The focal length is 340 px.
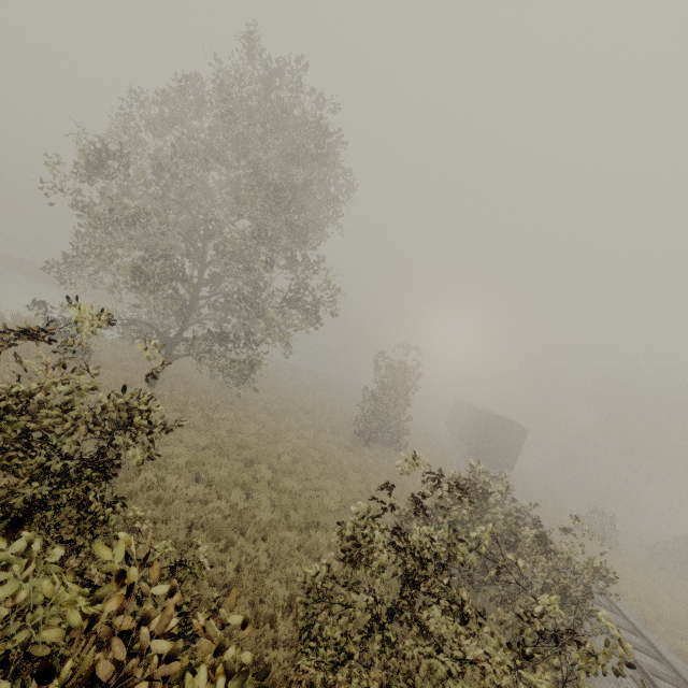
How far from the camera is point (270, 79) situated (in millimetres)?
12031

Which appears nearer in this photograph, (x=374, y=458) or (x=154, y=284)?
(x=154, y=284)

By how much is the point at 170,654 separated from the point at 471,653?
9.80 feet

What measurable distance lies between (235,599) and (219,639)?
0.29 m

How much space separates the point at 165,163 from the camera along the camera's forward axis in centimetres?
1312

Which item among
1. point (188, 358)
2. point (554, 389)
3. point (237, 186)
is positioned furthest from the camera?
point (554, 389)

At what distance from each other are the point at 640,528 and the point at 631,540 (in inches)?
516

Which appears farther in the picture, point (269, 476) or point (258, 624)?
point (269, 476)

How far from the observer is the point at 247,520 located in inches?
362

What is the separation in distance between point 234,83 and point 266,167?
2579 millimetres

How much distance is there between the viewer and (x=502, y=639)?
3.33 metres

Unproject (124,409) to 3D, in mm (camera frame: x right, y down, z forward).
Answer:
(-2288, 677, 3580)

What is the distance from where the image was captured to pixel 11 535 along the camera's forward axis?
2.66 m

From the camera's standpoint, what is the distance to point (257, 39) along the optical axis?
11.3 metres

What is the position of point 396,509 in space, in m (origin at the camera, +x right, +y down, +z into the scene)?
(0.77, 2.45, 5.10)

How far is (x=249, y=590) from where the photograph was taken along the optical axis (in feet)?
23.0

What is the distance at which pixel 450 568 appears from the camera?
31.7 ft

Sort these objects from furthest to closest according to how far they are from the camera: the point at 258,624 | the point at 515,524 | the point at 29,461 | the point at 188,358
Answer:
the point at 188,358
the point at 515,524
the point at 258,624
the point at 29,461

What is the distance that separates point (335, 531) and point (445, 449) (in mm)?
30837

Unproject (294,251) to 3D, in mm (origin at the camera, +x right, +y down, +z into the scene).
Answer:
(-2105, -3915, 14484)

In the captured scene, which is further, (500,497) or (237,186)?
(237,186)
